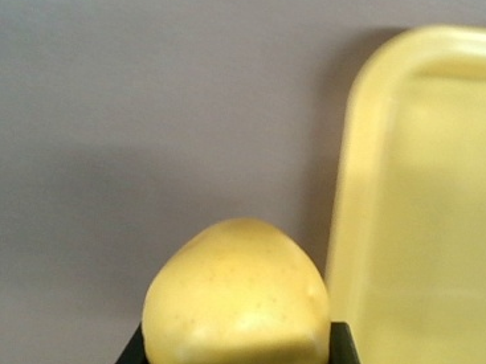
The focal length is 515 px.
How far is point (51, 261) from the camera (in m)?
0.263
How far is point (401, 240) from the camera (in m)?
0.251
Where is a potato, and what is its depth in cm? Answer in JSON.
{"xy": [232, 344], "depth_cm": 11.9}
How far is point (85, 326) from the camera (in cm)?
27.4
